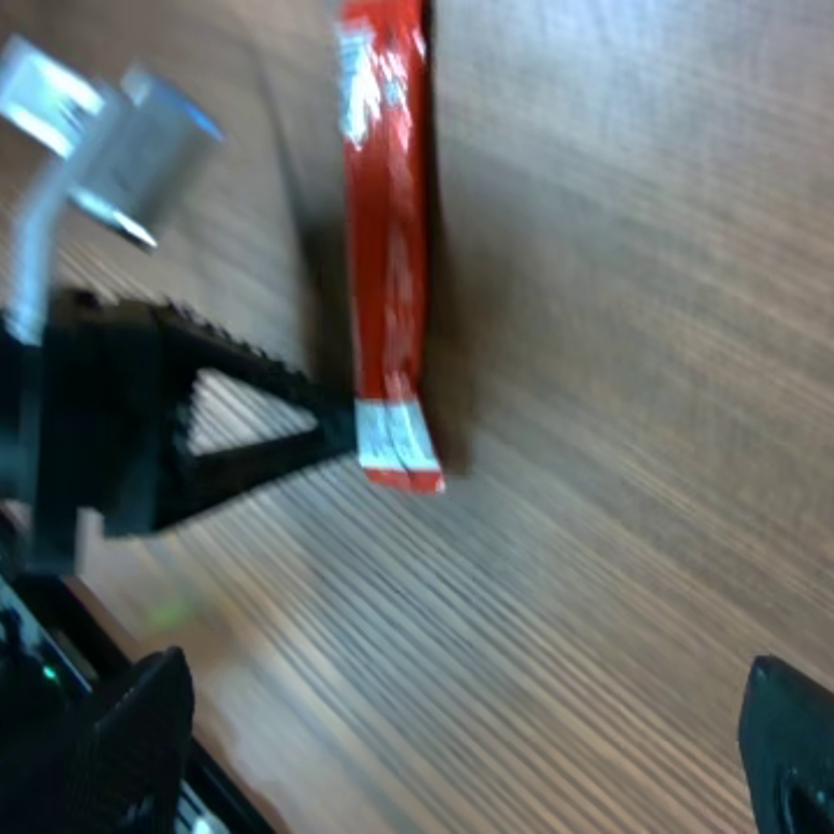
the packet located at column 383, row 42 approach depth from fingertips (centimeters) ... 17.5
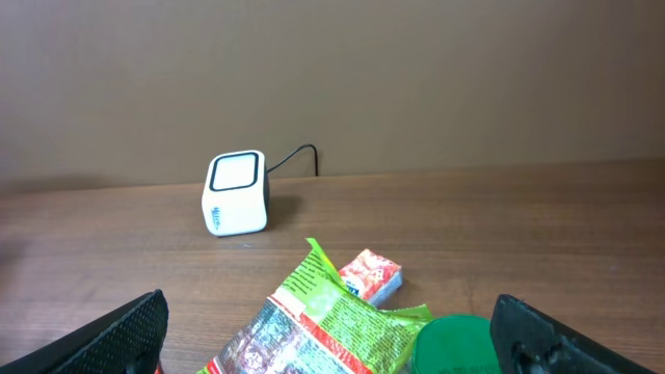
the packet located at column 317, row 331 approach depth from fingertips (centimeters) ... 11.5
